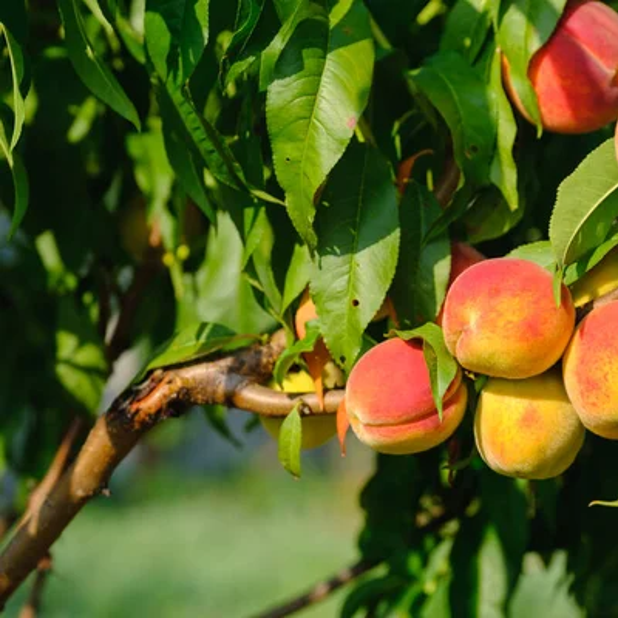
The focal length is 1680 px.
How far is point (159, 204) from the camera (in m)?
1.105
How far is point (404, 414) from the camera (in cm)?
84.9
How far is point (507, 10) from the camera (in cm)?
93.1
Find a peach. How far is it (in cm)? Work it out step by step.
Pixel: (615, 371)
Edge pixels: (614, 302), (615, 439)
Size in the image = √((615 - 614)² + (439 - 302)²) = 137 px
Actual size ≈ 6.7 cm
Distance from the camera = focal length × actual size / size in the image = 1680 × 6.7 / 137 = 82.2 cm
